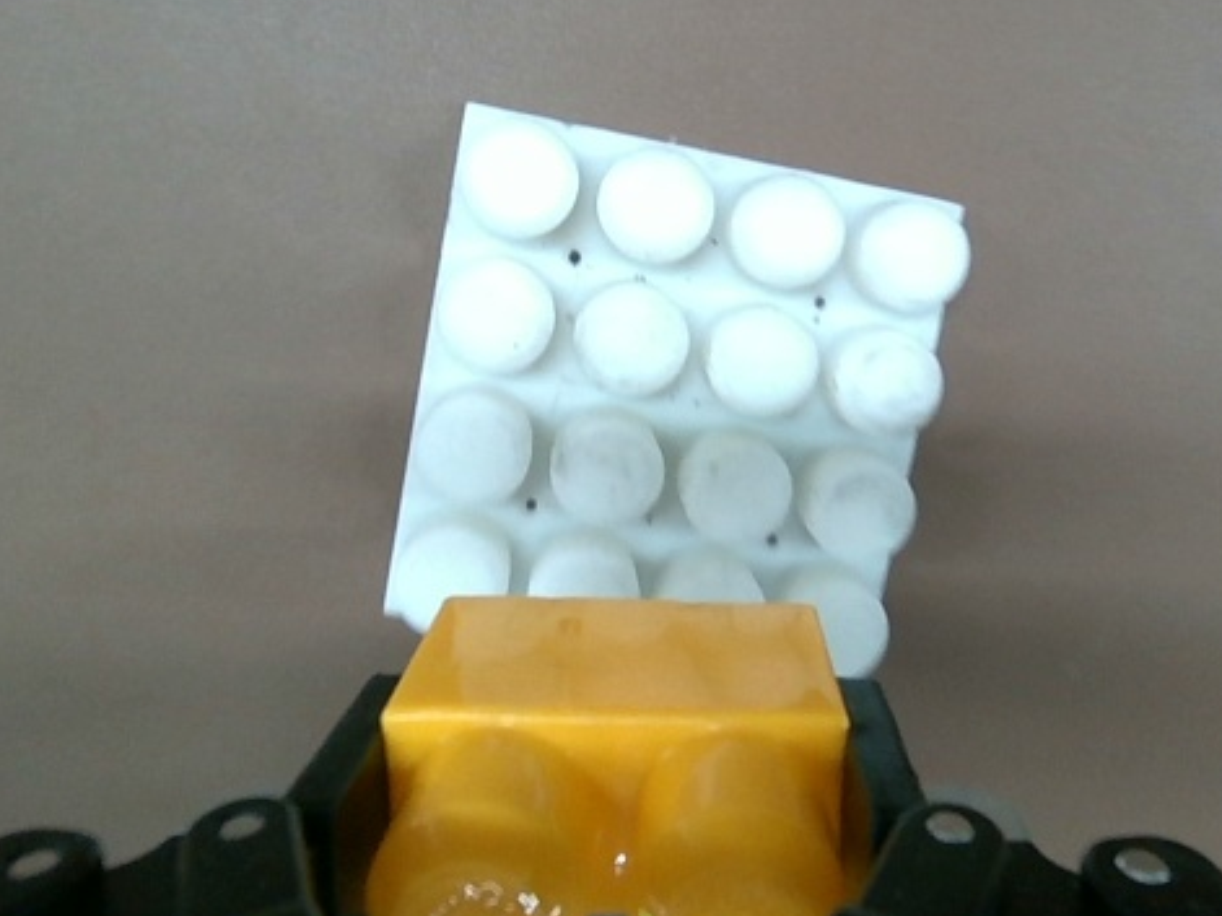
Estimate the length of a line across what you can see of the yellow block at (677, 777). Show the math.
Actual span ≈ 6.0 cm
Edge pixels: (390, 777), (841, 777)
Apparent span = 841 − 390 = 451 px
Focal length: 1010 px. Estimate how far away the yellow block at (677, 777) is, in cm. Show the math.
Distance from the camera = focal length × actual span / apparent span = 1010 × 6.0 / 451 = 13.4 cm
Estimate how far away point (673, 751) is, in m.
0.133
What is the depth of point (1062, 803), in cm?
28.8
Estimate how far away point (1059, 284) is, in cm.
26.8
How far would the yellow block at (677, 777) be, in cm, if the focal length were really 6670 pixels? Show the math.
Distance from the camera = focal length × actual span / apparent span = 6670 × 6.0 / 451 = 88.7 cm
